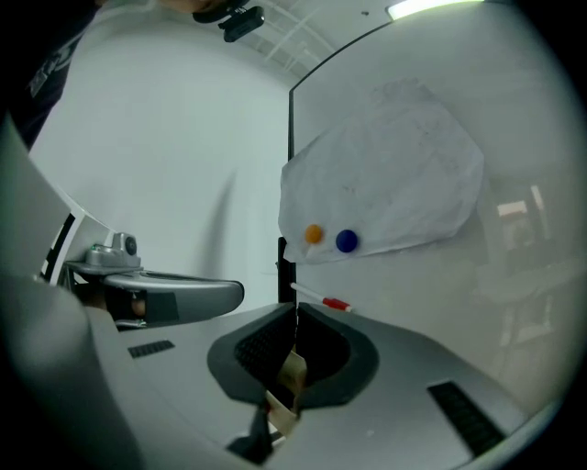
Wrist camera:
### How far is the surface at (413, 254) from where the picture was taken? I need it in centimeters. Just the number.
11.1

### Relative to the marker at pixel (323, 300), how far back does the surface at (182, 149) sit? I need it in centimeters. Just the number.
24.2

### How far is the surface at (321, 244) from where the picture was taken? I need it in centimeters. Just the number.
20.1

### How far back from the lens is the surface at (371, 210)? I need it in centimeters. Just the number.
14.8

### Identify whichever of the surface at (371, 216) and the surface at (186, 249) lies farther from the camera.
surface at (186, 249)

### Tell me how far into the scene the surface at (219, 306) sits, measured from the camera. I need it in centimeters. Just the number.
9.1

### Estimate the distance that separates the surface at (371, 216) and the marker at pixel (323, 300). I need it in centimeters. Just the number.
12.6

